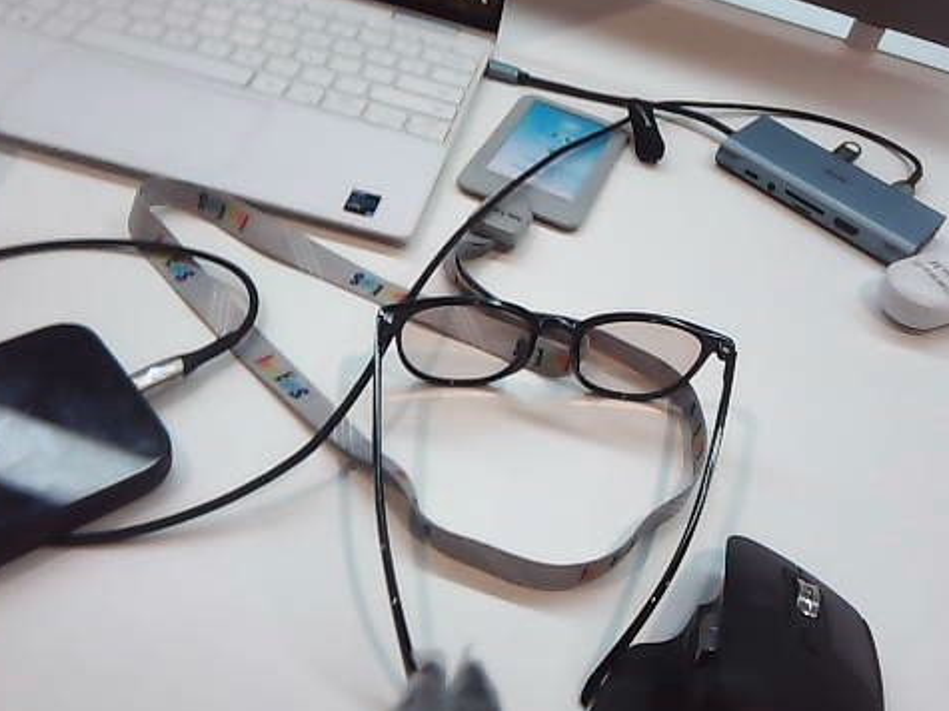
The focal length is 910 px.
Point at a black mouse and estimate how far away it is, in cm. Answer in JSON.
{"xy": [754, 708], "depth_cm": 24.4}
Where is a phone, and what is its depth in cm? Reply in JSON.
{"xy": [22, 438], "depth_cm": 29.9}
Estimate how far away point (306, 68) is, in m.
0.499
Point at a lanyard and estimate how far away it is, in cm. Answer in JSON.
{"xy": [280, 238], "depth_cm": 40.4}
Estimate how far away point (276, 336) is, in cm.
36.7
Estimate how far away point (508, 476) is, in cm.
34.0
